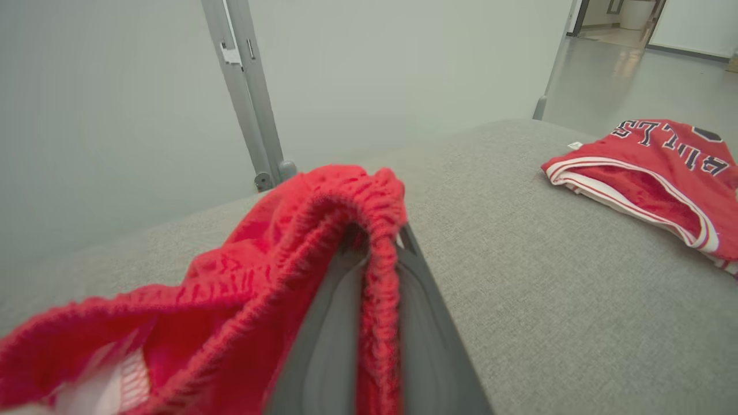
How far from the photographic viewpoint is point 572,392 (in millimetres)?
168

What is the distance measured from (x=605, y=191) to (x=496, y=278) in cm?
18.7

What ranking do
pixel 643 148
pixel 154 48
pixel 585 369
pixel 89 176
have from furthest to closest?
pixel 89 176
pixel 154 48
pixel 643 148
pixel 585 369

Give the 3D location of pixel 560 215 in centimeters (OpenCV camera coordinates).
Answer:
(20.2, 1.7, 29.4)

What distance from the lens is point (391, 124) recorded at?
0.76 meters

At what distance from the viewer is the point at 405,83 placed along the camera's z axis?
72.0cm

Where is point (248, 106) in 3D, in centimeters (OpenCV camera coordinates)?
(-24.1, -18.5, 56.3)

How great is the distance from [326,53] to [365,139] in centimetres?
23.2

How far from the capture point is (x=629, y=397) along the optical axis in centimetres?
16.5

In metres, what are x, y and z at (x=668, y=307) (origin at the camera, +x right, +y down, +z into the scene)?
(0.237, 0.086, 0.210)

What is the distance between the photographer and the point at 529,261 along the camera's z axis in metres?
0.24

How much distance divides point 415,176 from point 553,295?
201mm

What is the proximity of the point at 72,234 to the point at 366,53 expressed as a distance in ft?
2.27

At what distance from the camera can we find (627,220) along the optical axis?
28.5cm

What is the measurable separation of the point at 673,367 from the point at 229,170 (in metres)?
0.68

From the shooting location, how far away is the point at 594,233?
0.27 m

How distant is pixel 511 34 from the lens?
797 mm

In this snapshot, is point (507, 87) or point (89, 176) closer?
point (89, 176)

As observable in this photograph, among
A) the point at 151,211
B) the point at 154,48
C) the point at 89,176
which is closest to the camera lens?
the point at 154,48

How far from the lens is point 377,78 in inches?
26.49

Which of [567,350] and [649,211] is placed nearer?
[567,350]

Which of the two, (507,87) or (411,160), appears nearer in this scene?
(411,160)

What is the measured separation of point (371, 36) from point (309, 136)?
0.26 m
